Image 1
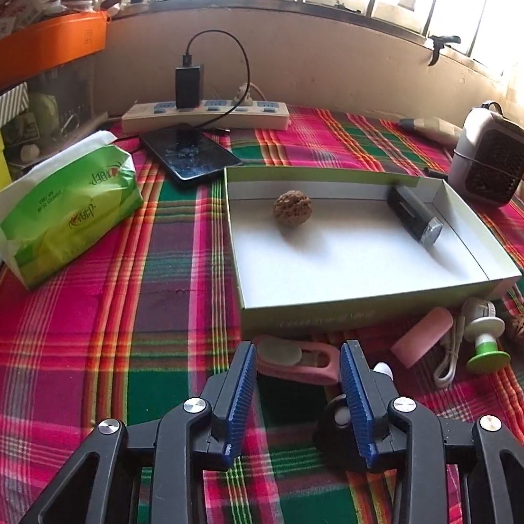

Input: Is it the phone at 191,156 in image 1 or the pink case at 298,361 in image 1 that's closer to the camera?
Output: the pink case
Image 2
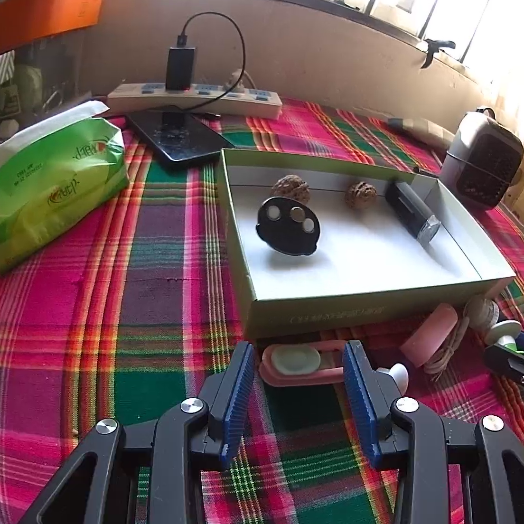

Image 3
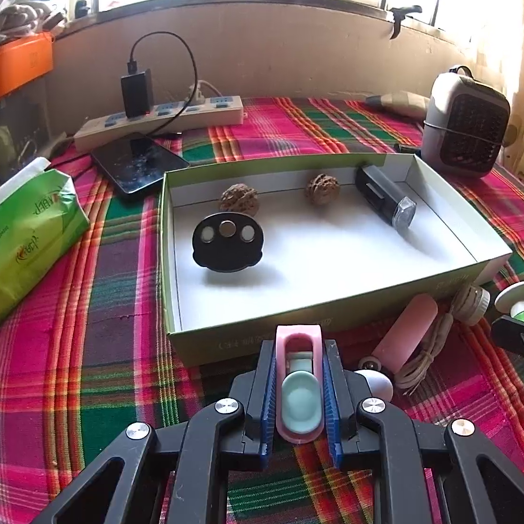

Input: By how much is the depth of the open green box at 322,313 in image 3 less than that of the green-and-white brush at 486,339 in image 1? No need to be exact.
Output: 27 mm
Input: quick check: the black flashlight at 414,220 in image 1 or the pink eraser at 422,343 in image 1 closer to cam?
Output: the pink eraser
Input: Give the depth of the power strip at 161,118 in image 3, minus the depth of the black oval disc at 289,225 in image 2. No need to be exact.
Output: 132 mm
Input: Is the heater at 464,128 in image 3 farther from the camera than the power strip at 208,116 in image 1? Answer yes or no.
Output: no
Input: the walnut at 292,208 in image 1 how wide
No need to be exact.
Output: 32 mm
